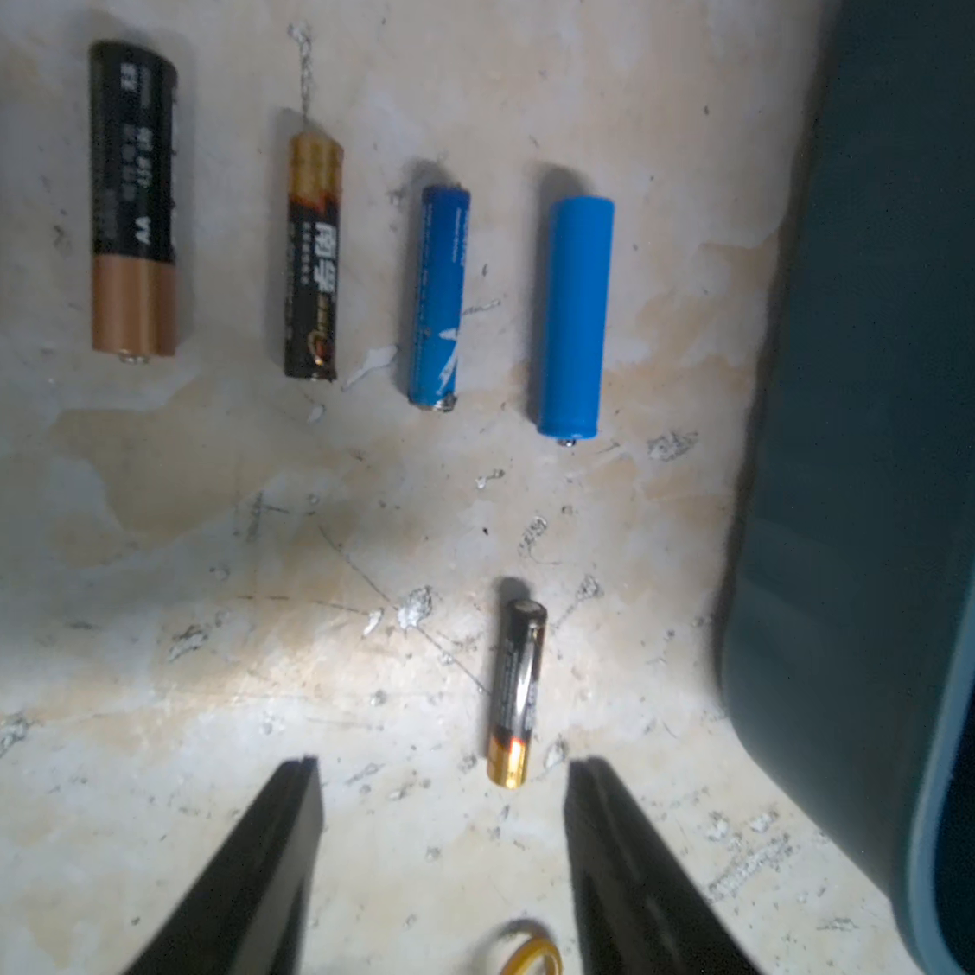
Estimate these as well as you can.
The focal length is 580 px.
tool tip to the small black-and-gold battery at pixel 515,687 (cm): 5
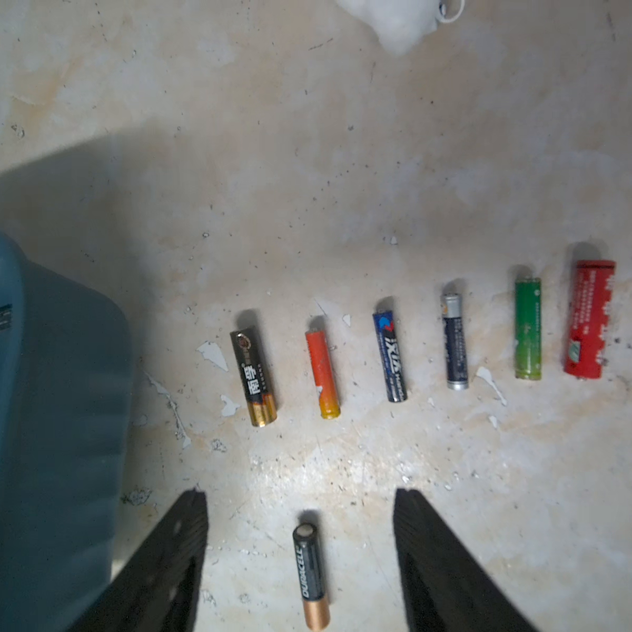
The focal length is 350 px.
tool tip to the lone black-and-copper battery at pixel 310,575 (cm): 12
